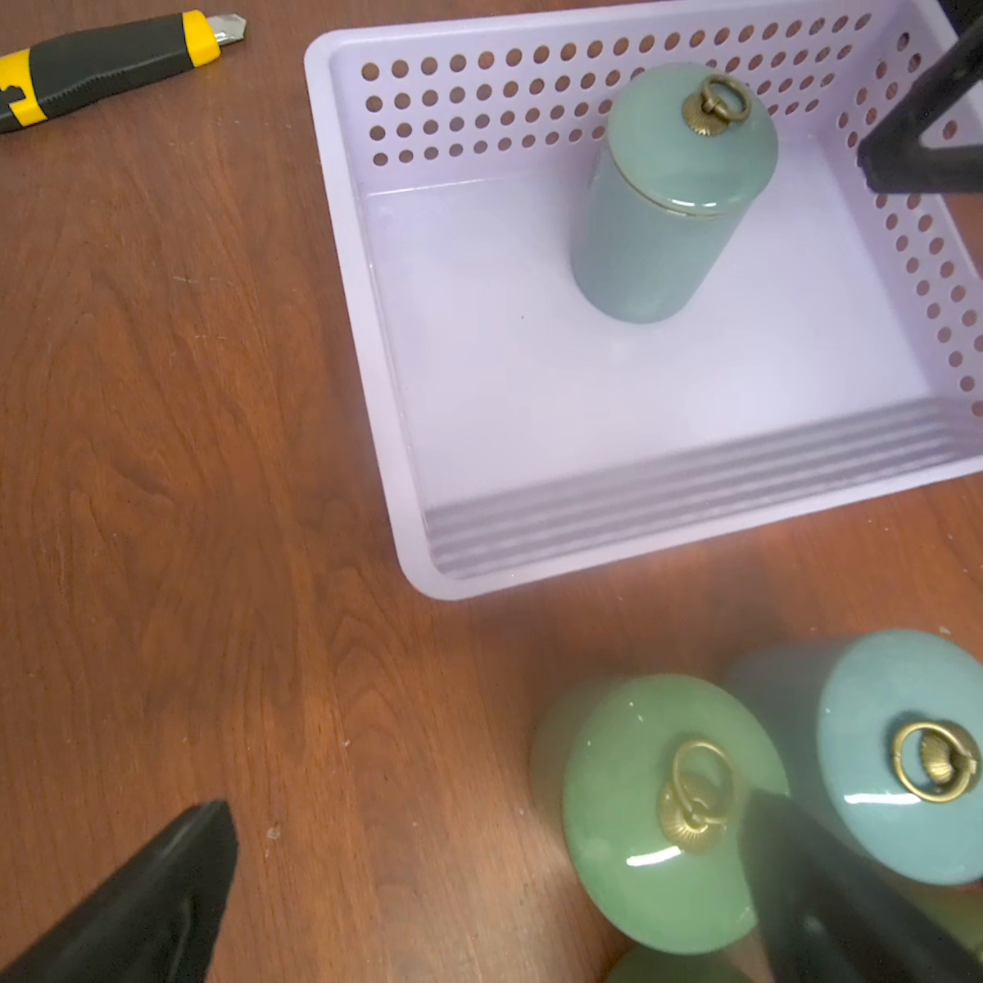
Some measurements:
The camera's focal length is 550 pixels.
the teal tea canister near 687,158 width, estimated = 7.3 cm
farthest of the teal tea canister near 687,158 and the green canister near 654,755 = the teal tea canister
